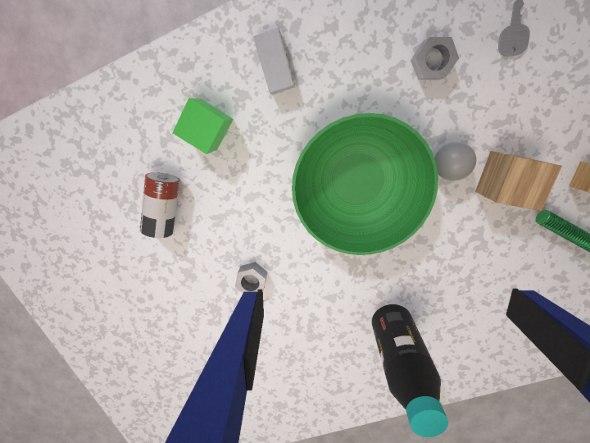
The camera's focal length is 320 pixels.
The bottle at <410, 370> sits 290 millimeters from the camera.
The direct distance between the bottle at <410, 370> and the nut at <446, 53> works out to 282 millimeters.
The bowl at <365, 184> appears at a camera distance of 333 millimeters.
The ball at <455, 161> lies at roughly 290 millimeters from the camera.
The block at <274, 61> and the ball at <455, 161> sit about 184 millimeters from each other.
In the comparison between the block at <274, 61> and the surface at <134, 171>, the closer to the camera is the block at <274, 61>.
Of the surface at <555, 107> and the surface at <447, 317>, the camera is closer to the surface at <555, 107>.
